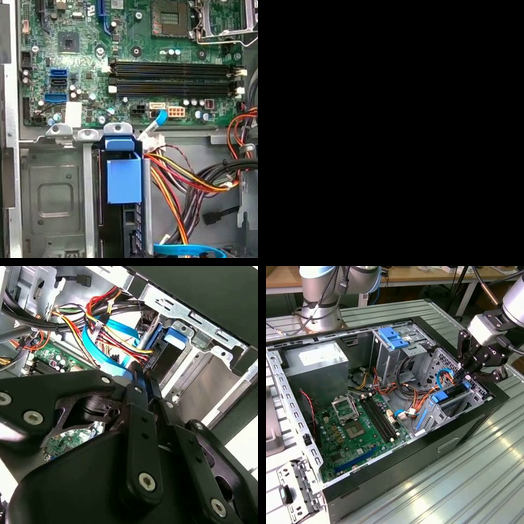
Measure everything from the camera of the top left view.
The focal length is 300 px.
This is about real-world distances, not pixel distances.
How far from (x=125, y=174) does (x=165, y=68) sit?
183 millimetres

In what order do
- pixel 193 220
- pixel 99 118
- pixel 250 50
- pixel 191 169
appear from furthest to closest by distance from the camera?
pixel 250 50
pixel 191 169
pixel 99 118
pixel 193 220

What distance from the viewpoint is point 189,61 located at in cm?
34.1

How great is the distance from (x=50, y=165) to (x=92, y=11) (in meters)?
0.169

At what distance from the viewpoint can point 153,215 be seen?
0.334 m

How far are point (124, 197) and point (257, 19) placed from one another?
0.260 meters

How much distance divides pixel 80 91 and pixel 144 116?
7.2 cm

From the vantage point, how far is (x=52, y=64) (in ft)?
1.031

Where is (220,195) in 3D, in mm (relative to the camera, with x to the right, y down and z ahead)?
(109, 79, 351)

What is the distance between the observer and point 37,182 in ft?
1.043

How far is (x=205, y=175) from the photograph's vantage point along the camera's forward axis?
11.89 inches

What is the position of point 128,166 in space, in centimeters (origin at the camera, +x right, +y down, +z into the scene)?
(0.0, 2.3, 18.0)

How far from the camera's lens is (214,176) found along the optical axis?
0.986 feet

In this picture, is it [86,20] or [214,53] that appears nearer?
[86,20]

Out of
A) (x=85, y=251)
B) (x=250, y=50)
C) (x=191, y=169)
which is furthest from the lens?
(x=250, y=50)

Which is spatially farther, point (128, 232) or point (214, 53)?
point (214, 53)

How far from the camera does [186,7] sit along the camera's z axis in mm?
343

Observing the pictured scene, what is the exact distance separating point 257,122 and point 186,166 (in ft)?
0.294

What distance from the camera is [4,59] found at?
162 mm

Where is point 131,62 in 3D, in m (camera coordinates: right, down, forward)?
(0.003, -0.069, 0.324)

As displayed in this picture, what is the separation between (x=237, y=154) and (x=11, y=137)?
0.265 metres

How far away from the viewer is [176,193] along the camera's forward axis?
0.322m

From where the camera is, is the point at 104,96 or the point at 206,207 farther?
the point at 206,207
